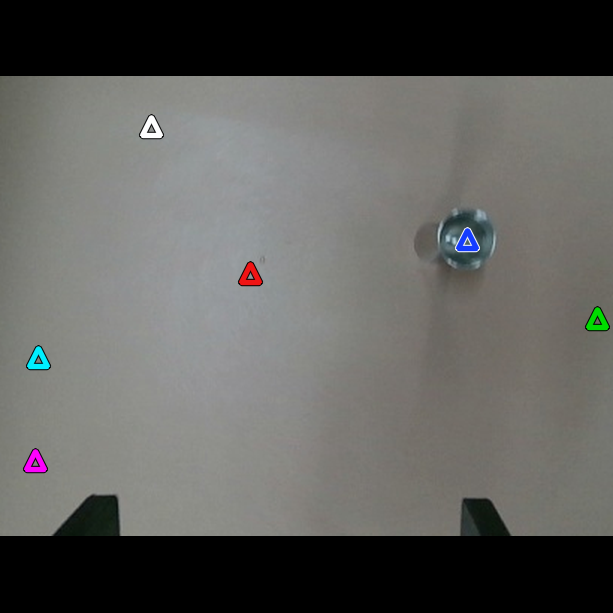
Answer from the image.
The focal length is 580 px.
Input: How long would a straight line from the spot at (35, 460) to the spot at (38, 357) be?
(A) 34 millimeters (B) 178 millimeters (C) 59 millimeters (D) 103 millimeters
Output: (D)
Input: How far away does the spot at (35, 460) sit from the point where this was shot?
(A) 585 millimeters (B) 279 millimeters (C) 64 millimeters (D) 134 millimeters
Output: (A)
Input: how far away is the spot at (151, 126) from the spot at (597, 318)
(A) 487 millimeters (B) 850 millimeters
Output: (A)
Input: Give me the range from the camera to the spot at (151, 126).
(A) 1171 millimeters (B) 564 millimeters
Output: (B)
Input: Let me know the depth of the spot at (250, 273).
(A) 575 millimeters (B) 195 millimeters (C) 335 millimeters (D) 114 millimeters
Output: (A)
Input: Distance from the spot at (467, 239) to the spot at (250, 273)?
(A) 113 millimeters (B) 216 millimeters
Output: (B)
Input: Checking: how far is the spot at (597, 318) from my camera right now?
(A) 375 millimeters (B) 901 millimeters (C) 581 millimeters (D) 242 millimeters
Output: (C)
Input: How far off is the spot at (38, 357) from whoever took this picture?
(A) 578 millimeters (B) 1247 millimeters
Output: (A)
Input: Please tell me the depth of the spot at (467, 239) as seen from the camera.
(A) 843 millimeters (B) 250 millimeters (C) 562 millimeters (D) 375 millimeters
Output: (C)
